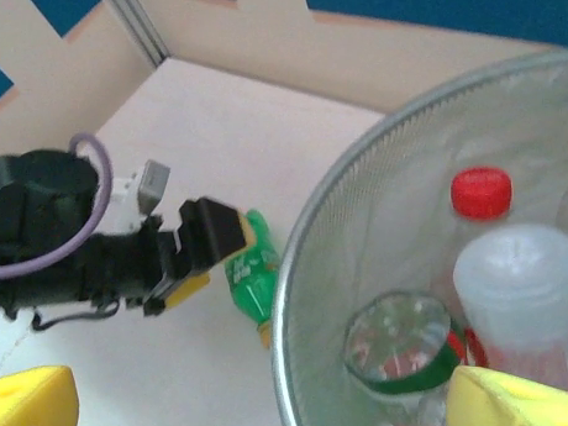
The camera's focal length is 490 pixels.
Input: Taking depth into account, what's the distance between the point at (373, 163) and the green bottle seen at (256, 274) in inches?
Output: Roughly 9.8 inches
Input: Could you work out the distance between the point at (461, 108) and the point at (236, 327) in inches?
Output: Roughly 13.9 inches
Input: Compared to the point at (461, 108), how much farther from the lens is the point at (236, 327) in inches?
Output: Roughly 10.4 inches
